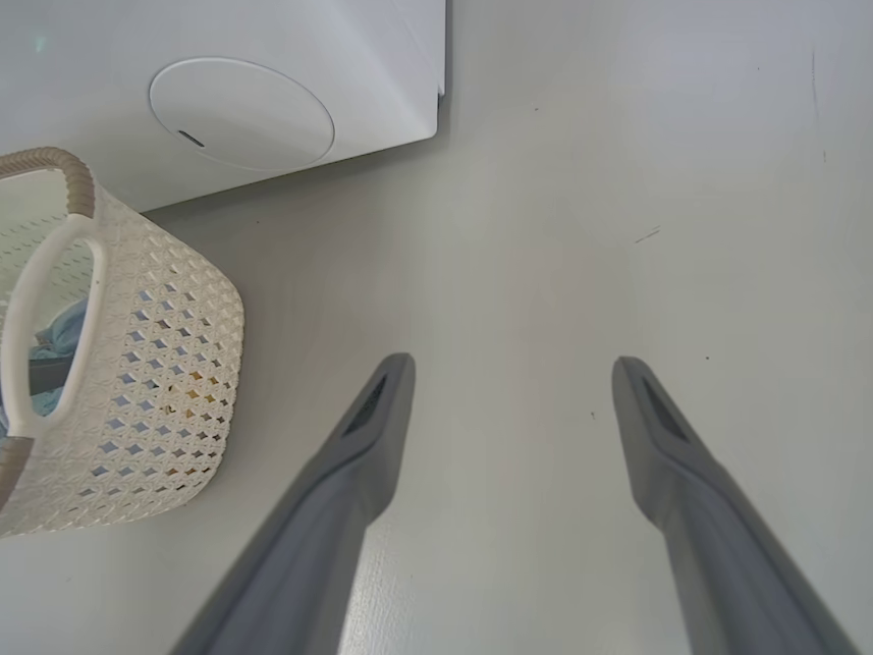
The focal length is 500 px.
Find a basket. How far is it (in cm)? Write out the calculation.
Pixel: (101, 462)
Edge pixels: (40, 531), (54, 149)
Size in the image = √((54 - 40)² + (531 - 149)²) = 382 px
Physical size ≈ 19.8 cm
Distance = focal length × physical size / size in the image = 500 × 19.8 / 382 = 25.9 cm
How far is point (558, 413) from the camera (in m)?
0.272
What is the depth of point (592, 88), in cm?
33.5
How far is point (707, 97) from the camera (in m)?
0.306
